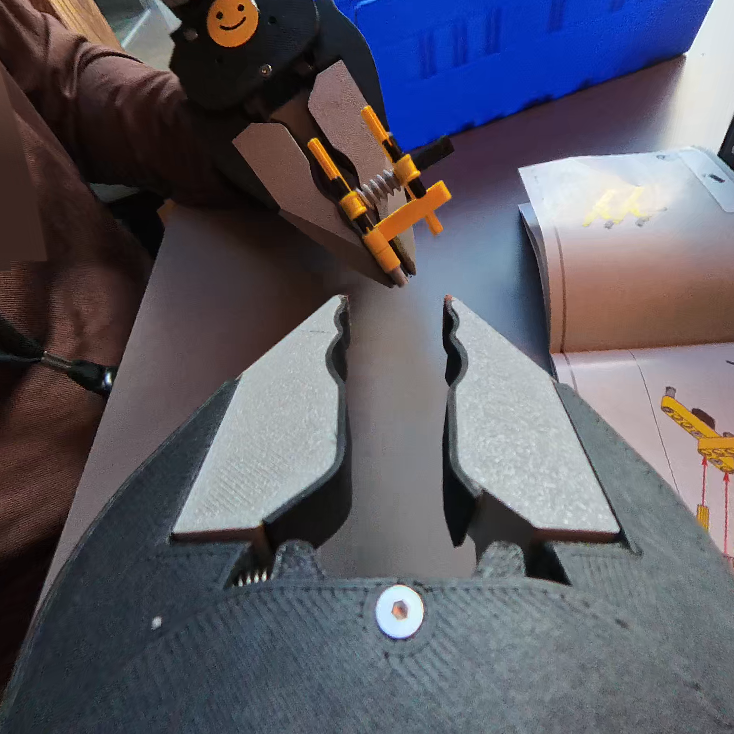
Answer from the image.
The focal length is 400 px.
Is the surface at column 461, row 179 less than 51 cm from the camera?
Yes
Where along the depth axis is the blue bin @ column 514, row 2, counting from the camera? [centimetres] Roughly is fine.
23 cm
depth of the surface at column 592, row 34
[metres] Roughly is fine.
0.26 m
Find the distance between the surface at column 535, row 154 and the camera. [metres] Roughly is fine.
0.27 m
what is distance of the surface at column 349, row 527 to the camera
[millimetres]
176 mm
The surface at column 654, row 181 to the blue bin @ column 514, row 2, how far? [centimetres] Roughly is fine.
15 cm
